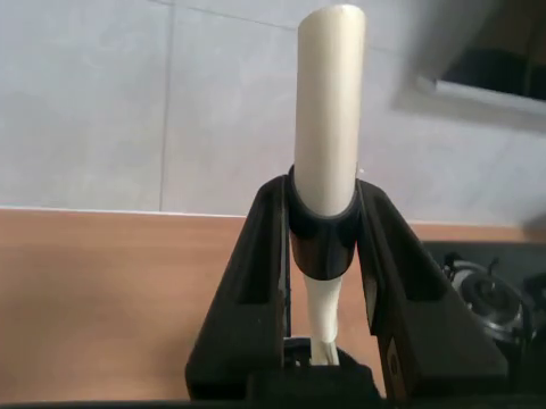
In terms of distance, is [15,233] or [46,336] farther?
[15,233]

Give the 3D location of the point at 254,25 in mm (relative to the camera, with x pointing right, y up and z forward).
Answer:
(-30, 287, 597)

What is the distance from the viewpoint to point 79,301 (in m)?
0.562

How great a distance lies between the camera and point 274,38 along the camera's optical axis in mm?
616

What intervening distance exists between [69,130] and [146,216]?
203 mm

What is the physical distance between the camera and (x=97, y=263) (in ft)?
2.047

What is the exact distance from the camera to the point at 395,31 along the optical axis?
653 millimetres

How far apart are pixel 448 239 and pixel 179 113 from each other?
757 mm

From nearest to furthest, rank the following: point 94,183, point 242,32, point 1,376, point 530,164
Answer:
point 1,376 → point 242,32 → point 94,183 → point 530,164

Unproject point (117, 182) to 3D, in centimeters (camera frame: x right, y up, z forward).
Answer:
(-29.8, 4.2, 72.8)

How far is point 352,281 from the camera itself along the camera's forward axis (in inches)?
27.02

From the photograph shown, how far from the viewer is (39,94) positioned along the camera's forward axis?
594 mm

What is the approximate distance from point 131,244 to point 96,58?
310 millimetres

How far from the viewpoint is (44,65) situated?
0.570 m

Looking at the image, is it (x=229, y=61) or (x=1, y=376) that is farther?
(x=229, y=61)

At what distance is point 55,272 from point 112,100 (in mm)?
289

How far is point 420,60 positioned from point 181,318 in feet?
2.087

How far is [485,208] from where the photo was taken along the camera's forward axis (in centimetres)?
107.1

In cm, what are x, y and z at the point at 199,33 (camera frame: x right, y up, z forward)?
(-11.4, 26.7, 58.7)

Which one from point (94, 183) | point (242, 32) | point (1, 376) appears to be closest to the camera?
point (1, 376)

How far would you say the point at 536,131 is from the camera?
0.908 m

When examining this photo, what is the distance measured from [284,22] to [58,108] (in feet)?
1.285

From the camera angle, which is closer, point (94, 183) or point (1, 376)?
point (1, 376)
